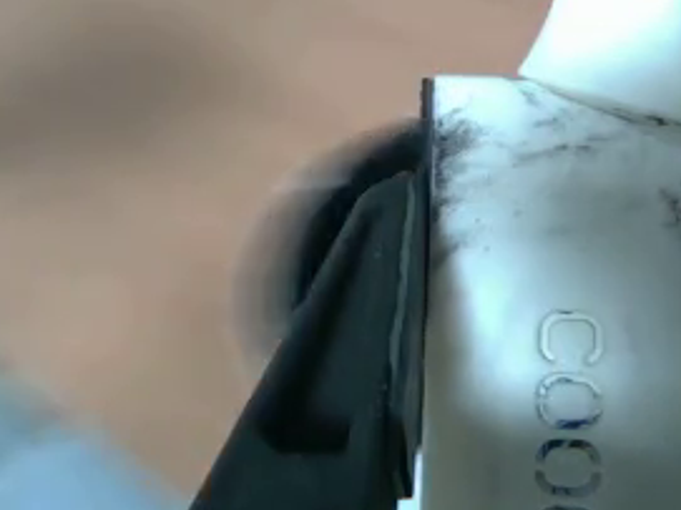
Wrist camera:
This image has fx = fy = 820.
Given point column 363, row 428 and point column 315, row 116, the farther one from the lens is point column 315, row 116.
From the lens, point column 260, row 503 is about 7.9 cm away.
Checking point column 51, row 8 against point column 312, row 229, the farther from the camera turns out to be point column 51, row 8.
In the real scene, point column 51, row 8 and point column 260, row 503 are separated by 81.2 cm, point to point.
